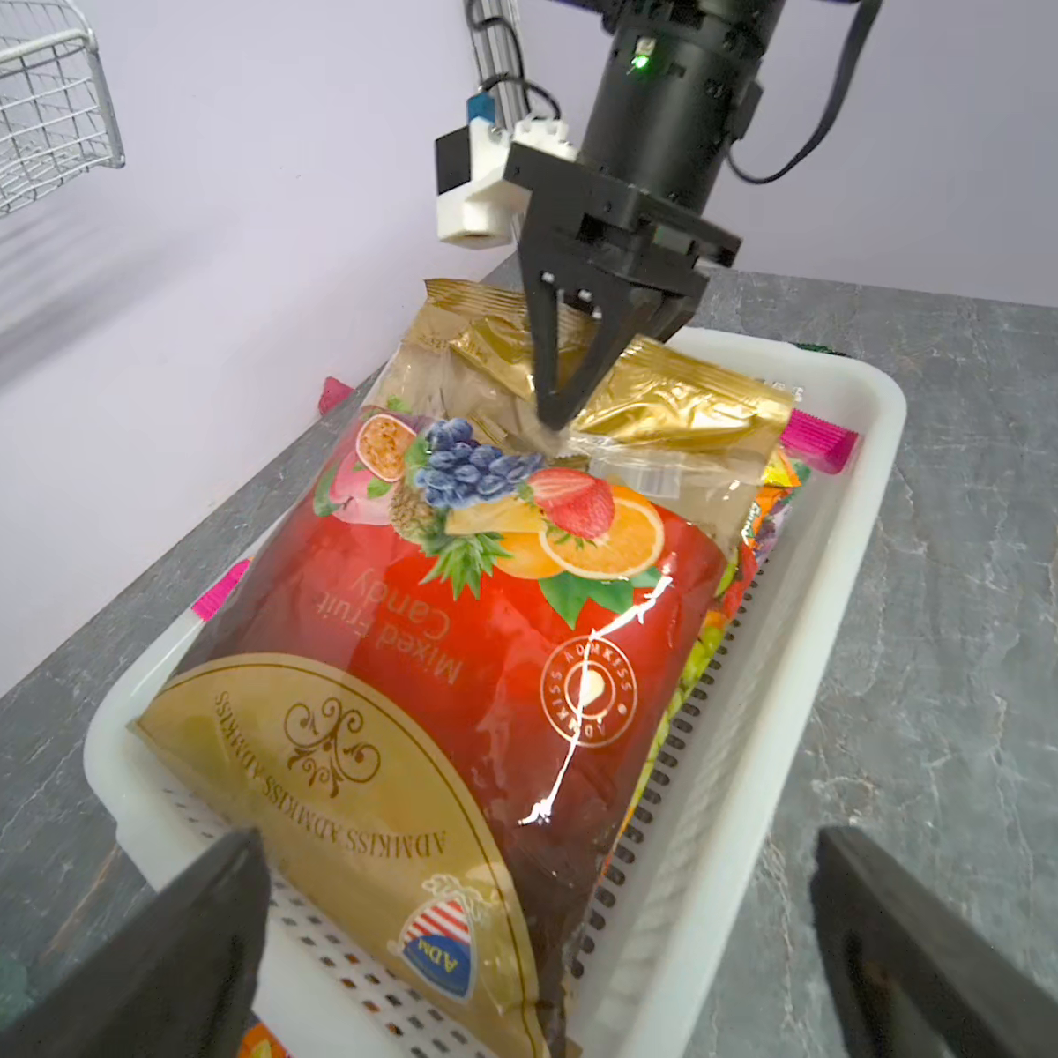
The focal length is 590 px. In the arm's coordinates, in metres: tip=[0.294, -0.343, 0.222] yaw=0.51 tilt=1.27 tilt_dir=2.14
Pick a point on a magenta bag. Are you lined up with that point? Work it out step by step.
Magenta bag: at (816, 439)
Where the gripper would land if lowered straight down: (620, 1001)
Error right in the picture ~ 0.127 m
Error up in the picture ~ 0.212 m
Picture right, in the arm's axes = (cos(yaw), sin(yaw)) = (cos(0.51), sin(0.51)) = (0.873, 0.488)
Picture up, in the arm's axes = (-sin(yaw), cos(yaw)) = (-0.488, 0.873)
Move = error right * picture right + error up * picture up = 0.127 * (0.873, 0.488) + 0.212 * (-0.488, 0.873) = (0.007, 0.247) m
New position = tip + move = (0.294, -0.343) + (0.007, 0.247) = (0.301, -0.096) m
Length of the move = sqrt(0.007**2 + 0.247**2) = 0.247 m
Lined up (within 0.02 m)? 0.247 >= 0.02, so no
